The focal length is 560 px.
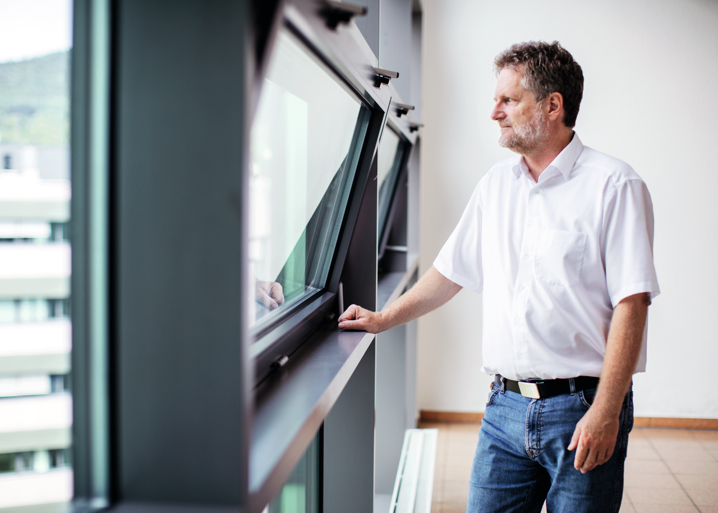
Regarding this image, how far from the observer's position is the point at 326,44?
1.02 m

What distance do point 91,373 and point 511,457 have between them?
131 centimetres

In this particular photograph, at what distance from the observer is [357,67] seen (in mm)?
1323

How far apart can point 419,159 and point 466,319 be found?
1.27 m

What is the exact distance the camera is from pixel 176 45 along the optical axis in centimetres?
67

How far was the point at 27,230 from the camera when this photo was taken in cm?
67

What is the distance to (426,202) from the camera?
4.31 meters

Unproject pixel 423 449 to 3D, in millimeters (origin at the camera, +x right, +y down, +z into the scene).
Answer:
(390, 1169, 3406)

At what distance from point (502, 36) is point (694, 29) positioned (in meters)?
1.32

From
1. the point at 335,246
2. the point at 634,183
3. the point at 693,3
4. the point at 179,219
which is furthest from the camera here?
the point at 693,3

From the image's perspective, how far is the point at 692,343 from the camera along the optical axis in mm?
4121

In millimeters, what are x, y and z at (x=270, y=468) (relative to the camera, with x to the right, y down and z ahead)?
(-119, 287, 759)

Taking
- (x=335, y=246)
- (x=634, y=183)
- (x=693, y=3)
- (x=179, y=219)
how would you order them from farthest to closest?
(x=693, y=3)
(x=335, y=246)
(x=634, y=183)
(x=179, y=219)

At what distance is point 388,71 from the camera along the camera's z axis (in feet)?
5.27

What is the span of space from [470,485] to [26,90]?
159cm

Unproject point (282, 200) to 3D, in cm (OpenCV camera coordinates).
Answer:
(-19, -14, 141)

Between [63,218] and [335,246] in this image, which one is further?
[335,246]

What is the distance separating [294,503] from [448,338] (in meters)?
2.66

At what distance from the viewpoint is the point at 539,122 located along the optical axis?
1.67 m

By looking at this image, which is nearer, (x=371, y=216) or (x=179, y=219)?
(x=179, y=219)

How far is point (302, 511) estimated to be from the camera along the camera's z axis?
6.22 ft

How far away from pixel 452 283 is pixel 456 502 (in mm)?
1767

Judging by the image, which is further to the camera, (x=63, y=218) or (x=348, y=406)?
(x=348, y=406)
